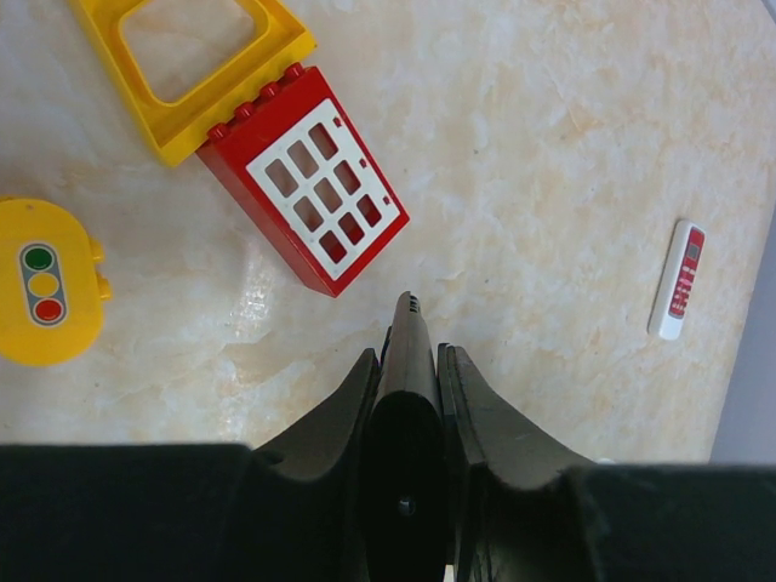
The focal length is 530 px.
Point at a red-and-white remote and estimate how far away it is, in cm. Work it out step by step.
Location: (689, 235)
Opposite edges: (662, 336), (693, 223)
Size in pixels = √((693 - 662)² + (336 - 223)²) = 117 px
Real size ≈ 13.2 cm
Distance from the camera = focal length × real size / size in pixels = 530 × 13.2 / 117 = 59.8 cm
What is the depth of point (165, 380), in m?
0.259
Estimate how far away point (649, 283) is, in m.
0.569
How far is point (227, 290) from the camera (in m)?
0.271
